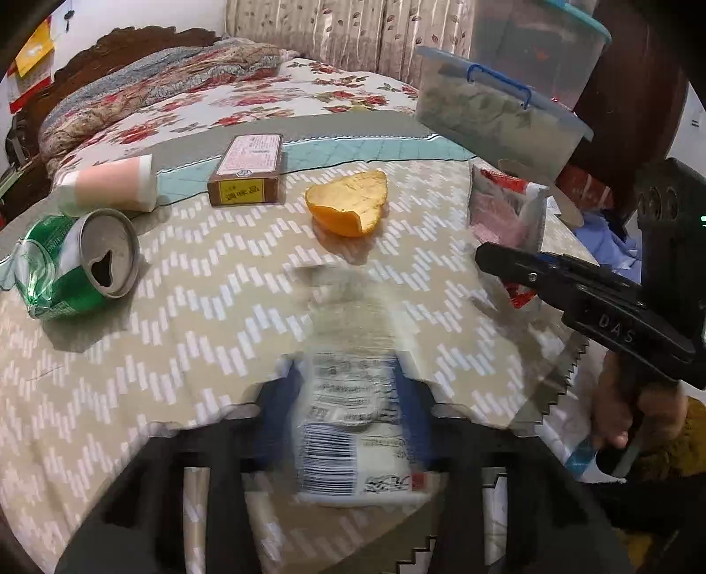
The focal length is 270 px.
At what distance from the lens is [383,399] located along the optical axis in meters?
0.111

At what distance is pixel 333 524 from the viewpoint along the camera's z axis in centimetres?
8.7

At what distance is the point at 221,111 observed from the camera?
62.2cm

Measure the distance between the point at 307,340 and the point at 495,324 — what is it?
12.7 centimetres

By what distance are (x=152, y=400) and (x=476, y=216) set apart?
0.238 m

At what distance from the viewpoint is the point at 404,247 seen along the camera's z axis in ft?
0.654

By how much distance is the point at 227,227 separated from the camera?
7.31 inches

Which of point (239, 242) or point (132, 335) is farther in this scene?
point (239, 242)

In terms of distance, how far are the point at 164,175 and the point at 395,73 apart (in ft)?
4.492

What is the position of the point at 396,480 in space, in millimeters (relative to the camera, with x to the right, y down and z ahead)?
(19, 71, 86)

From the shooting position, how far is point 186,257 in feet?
0.527

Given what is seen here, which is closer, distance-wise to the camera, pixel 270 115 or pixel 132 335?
pixel 132 335

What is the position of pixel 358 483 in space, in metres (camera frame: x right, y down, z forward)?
(0.004, 0.071, 0.085)

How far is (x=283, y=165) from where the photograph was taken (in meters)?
0.260

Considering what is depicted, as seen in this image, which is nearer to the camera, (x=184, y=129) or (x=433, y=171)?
(x=433, y=171)

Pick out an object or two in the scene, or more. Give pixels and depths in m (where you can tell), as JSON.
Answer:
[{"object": "chevron cloth", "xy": [177, 331], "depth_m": 0.129}, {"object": "brown box", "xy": [247, 170], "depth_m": 0.197}, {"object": "orange peel", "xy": [349, 208]}, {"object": "clear printed wrapper", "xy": [349, 424]}, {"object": "crushed green can", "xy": [75, 270]}, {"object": "bag", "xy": [499, 212], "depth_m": 0.153}]

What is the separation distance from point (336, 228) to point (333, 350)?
0.083 metres

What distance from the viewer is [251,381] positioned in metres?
0.122
